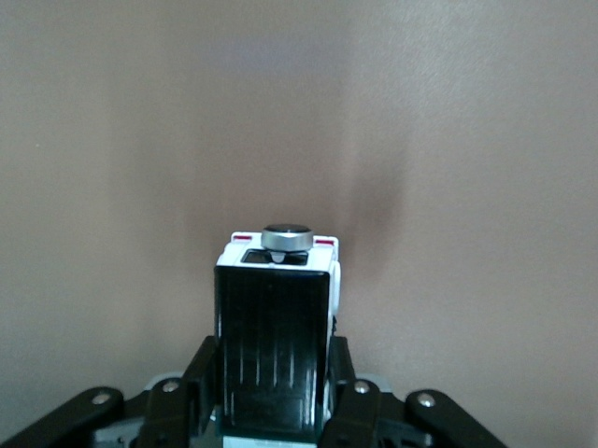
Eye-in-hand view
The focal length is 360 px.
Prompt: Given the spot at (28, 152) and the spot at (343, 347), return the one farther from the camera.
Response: the spot at (28, 152)

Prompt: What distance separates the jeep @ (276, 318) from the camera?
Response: roughly 0.134m

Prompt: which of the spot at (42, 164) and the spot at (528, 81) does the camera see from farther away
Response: the spot at (42, 164)

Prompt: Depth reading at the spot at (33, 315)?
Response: roughly 0.198m

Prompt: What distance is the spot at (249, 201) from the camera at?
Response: roughly 0.178m

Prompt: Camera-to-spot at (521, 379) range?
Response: roughly 0.180m

